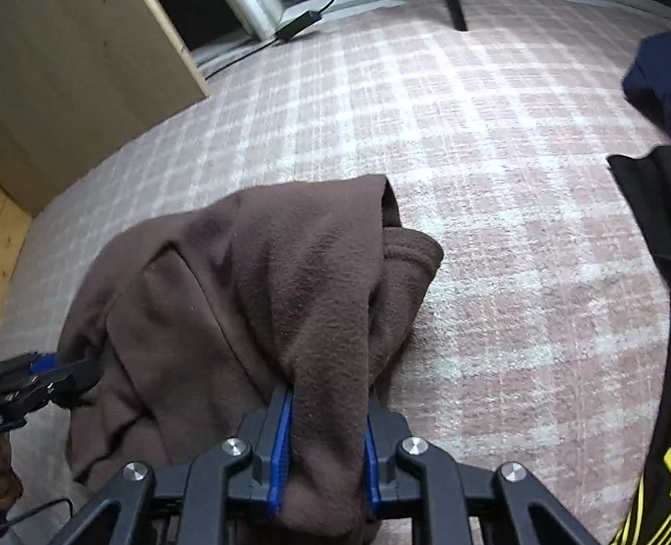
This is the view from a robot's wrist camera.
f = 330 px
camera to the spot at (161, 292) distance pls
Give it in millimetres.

164 millimetres

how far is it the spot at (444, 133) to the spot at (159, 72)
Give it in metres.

0.397 metres

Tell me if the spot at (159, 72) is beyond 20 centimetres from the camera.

yes

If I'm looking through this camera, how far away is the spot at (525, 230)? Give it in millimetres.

215 millimetres

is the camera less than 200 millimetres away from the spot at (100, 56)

no

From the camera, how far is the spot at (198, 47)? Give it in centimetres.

49.3 centimetres

